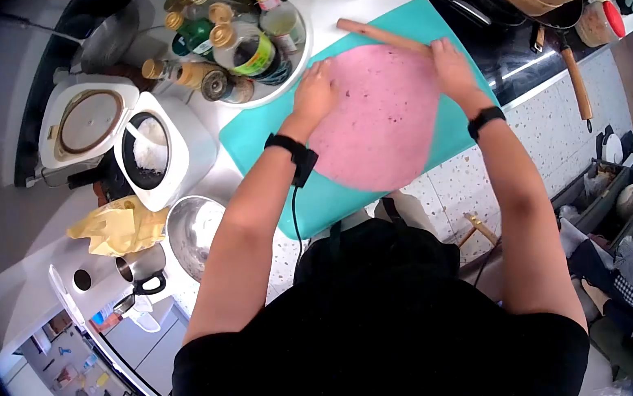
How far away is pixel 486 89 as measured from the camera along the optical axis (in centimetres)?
42.8

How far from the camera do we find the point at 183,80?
384mm

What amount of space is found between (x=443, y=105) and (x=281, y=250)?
1.307m

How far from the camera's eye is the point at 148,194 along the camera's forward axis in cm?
48.5

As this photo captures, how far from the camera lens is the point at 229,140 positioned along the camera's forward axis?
1.877 feet

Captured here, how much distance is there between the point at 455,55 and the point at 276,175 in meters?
0.383

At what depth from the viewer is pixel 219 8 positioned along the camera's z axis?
22.7cm

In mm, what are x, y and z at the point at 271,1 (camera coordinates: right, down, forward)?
(-73, -288, 282)

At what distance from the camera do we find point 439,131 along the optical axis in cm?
49.0

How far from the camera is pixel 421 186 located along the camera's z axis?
4.348 ft

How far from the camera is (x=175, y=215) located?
57.7 cm

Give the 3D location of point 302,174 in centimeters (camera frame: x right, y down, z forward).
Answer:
(-2.4, -3.9, 42.2)

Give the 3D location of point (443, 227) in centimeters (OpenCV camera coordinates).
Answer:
(75.6, 17.8, 136.1)

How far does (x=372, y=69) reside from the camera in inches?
18.70

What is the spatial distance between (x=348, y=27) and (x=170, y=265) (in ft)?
2.901
